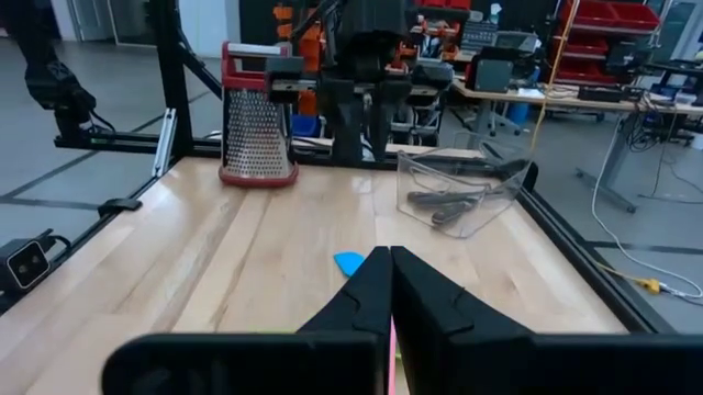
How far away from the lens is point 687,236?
2482 mm

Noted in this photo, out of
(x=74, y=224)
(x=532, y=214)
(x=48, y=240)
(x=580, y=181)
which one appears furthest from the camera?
(x=580, y=181)

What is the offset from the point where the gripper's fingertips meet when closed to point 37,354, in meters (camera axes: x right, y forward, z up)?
(-0.321, 0.236, -0.134)

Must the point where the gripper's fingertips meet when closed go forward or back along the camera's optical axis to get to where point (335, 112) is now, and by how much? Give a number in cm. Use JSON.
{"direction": "forward", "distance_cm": 23.4}

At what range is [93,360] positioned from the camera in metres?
0.344

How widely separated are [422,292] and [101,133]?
0.964 m

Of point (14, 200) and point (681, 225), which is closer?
point (14, 200)

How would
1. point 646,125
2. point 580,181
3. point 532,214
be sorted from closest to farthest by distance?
1. point 532,214
2. point 646,125
3. point 580,181

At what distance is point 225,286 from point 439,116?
2404 mm

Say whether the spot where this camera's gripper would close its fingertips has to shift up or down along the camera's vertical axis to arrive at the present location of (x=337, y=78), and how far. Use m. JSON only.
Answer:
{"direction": "up", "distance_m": 0.132}

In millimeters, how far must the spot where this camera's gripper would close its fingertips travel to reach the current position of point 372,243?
455

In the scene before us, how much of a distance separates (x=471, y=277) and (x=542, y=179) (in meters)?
3.137

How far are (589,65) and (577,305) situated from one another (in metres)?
4.654

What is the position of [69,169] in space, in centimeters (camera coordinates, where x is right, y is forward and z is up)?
(-206.6, 255.3, 22.4)

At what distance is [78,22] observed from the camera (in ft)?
16.328

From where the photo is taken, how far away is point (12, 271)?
1.291 ft

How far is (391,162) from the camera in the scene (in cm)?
82.2

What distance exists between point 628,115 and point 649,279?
130.7 cm

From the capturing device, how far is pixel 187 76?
2.381 feet

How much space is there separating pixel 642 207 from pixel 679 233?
36.9 cm

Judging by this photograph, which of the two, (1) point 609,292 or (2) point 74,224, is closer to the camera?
(1) point 609,292

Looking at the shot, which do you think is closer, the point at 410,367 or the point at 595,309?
the point at 410,367

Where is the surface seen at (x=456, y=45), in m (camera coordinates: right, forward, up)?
(0.694, 2.387, 1.047)

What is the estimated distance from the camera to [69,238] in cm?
50.5

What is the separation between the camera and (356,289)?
75mm

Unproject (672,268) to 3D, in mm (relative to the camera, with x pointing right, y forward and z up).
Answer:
(1915, 2108, -408)

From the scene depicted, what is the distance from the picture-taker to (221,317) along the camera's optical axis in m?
0.404
